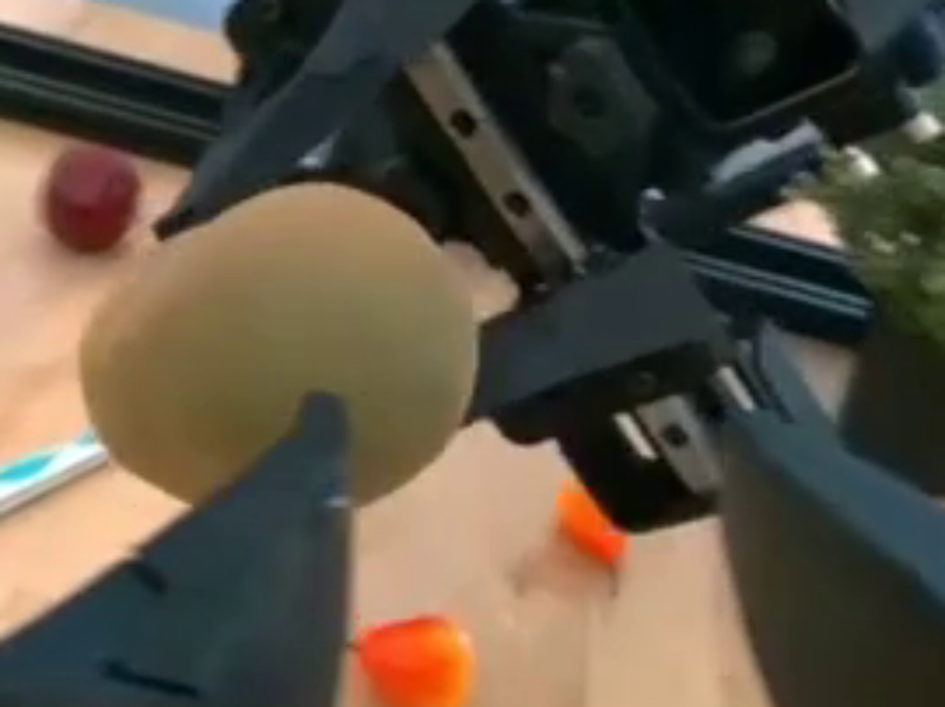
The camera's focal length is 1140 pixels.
If the image were flipped vertically, which would be further left, the dark red fruit located at 92,190 or the brownish-green oval fruit located at 302,299?
Answer: the dark red fruit
If the image were flipped left-to-right, on which side of the dark red fruit located at 92,190 would the brownish-green oval fruit located at 302,299 be, right or left?
Answer: left
To bring the camera into contact with one of the brownish-green oval fruit located at 302,299 or the dark red fruit located at 92,190, which needs less travel?
Answer: the brownish-green oval fruit
